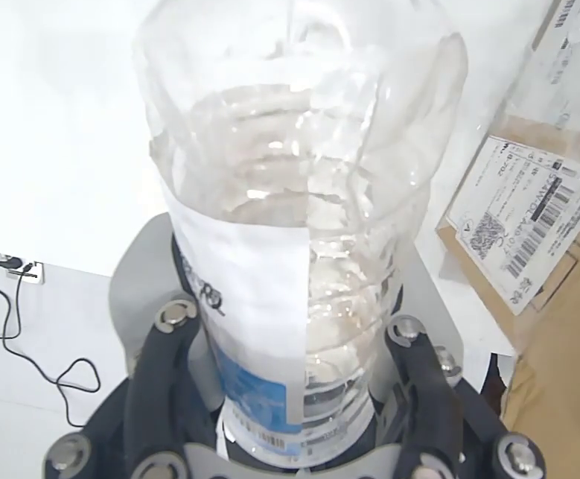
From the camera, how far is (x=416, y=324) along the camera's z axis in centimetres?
9.4

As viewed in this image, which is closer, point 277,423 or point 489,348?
point 277,423

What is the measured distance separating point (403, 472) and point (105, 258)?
1.082ft

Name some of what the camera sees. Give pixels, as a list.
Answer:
- clear bottle (293, 106)

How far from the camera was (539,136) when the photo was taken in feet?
0.714

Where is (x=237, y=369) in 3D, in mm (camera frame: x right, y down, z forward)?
(-14, 35, 94)

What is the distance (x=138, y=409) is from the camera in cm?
7.3

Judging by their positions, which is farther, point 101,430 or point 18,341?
point 18,341

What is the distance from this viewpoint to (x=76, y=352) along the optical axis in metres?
1.140

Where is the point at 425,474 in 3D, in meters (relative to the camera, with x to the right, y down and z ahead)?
(0.023, 0.041, 0.059)

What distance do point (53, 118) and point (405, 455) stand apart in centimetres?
32.5

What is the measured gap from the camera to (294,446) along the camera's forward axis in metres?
0.107

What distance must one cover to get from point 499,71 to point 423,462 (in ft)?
0.983

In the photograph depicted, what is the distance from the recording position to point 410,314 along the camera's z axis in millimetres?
104

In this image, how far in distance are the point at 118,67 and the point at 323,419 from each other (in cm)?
27.6

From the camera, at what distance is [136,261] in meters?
0.111

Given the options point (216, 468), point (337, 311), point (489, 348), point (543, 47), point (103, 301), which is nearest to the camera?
point (216, 468)

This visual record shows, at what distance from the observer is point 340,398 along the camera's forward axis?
3.87 inches
